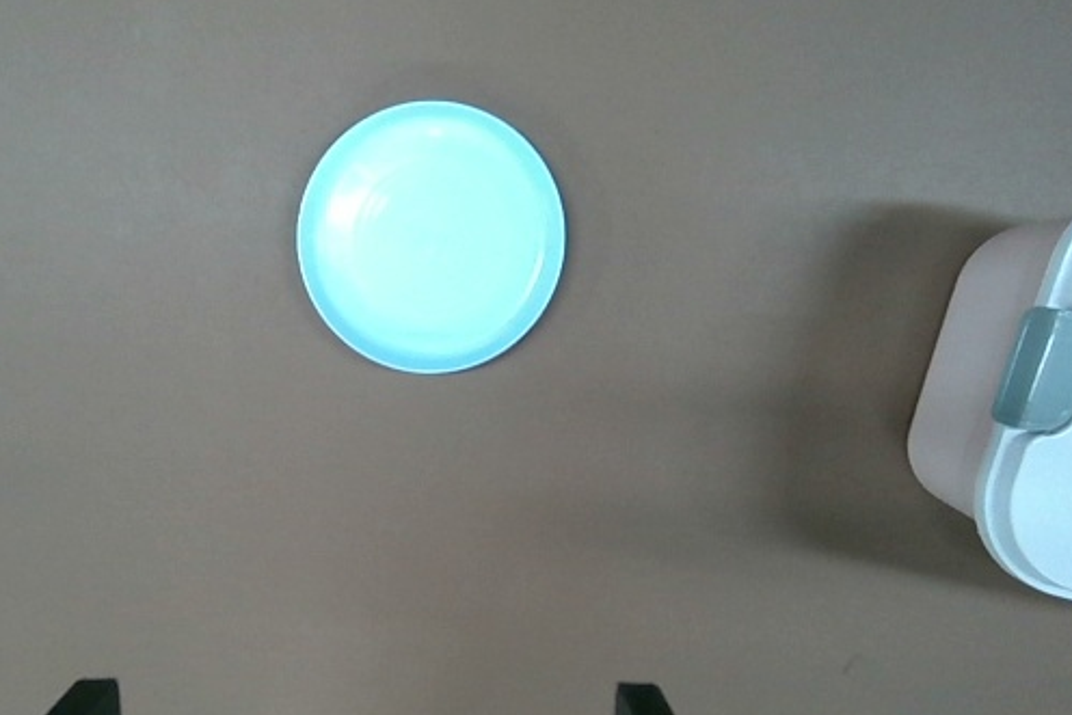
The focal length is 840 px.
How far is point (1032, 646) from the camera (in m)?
0.623
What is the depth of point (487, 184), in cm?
58.0
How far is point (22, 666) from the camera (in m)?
0.667
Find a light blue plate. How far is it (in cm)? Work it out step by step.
Pixel: (429, 219)
Endpoints: (431, 102), (431, 372)
Size in the image = 372 - 102 = 270 px
True size ≈ 18.5 cm
Distance = focal length · true size / size in the image = 840 · 18.5 / 270 = 57.6 cm
